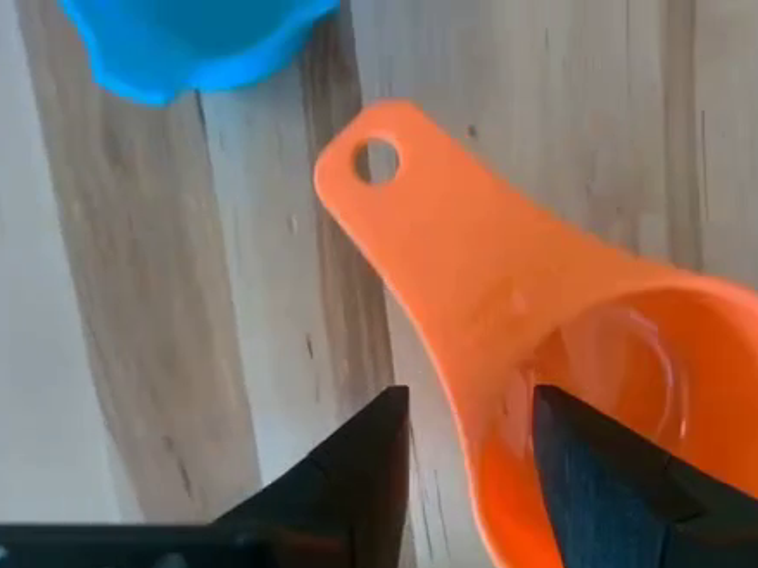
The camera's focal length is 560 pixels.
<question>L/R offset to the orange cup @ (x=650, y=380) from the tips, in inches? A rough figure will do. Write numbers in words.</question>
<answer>right two inches</answer>
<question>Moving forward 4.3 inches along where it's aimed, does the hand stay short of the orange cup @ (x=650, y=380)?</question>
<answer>no</answer>
